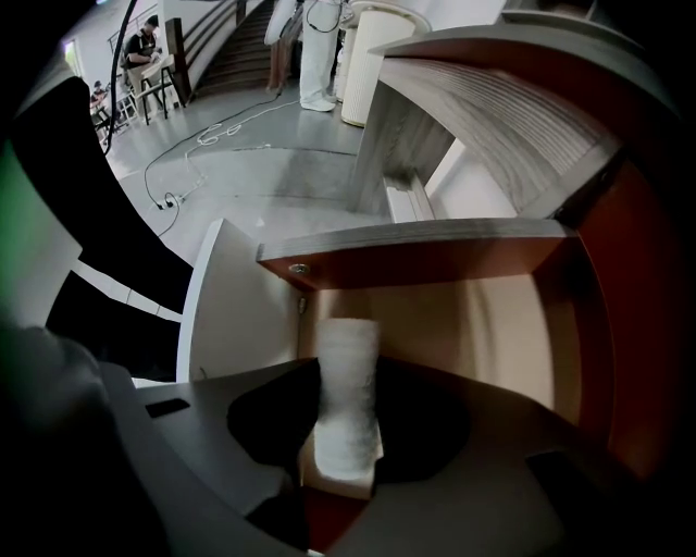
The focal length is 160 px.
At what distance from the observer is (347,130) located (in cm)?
75.3

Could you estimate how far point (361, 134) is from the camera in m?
0.754

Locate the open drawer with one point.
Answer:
(499, 325)

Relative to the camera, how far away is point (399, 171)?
2.037ft

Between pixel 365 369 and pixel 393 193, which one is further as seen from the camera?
pixel 393 193

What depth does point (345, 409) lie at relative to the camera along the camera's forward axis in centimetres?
8.2

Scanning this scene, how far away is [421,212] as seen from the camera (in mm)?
542

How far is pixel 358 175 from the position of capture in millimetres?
656

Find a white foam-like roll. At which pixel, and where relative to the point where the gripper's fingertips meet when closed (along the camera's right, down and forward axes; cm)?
[346,391], offset (0.4, 1.5, -2.1)

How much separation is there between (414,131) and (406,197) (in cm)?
26.0

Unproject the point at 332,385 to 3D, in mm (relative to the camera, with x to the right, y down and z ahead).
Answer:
(-11, 66, 88)

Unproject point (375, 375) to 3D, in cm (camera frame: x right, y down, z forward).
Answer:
(1.6, 6.2, 9.3)

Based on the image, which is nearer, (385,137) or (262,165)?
(385,137)

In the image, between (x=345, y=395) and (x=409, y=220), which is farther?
(x=409, y=220)

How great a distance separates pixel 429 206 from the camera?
51.7cm

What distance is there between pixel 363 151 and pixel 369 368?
2.359 feet

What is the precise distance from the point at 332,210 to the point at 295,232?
0.235 meters

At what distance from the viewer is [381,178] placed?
0.659 m

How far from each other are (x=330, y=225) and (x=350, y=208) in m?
0.150
